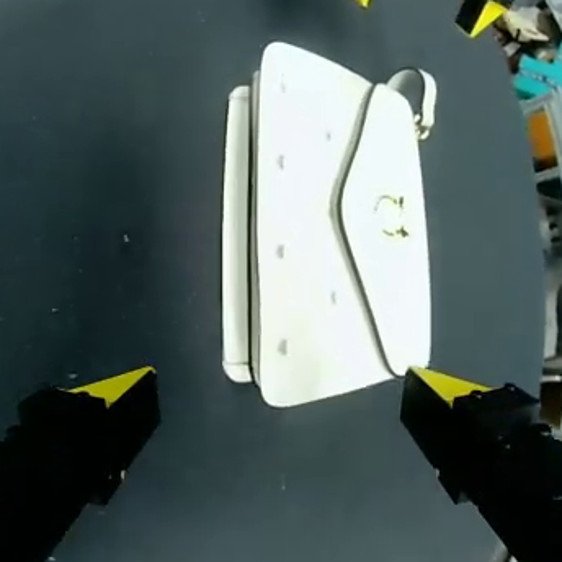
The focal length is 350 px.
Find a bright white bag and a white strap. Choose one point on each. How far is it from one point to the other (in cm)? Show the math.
Bright white bag: at (324, 234), depth: about 18.4 cm
White strap: at (412, 79), depth: about 25.8 cm
Difference in the image plane: about 16.4 cm
Depth difference = 25.8 - 18.4 = 7.4 cm
Straight-line distance = sqrt(difference in the image plane^2 + depth difference^2) = sqrt(16.4^2 + 7.4^2) = 18.0 cm
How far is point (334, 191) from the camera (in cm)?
19.1
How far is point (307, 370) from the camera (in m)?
0.17
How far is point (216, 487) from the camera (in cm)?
18.8
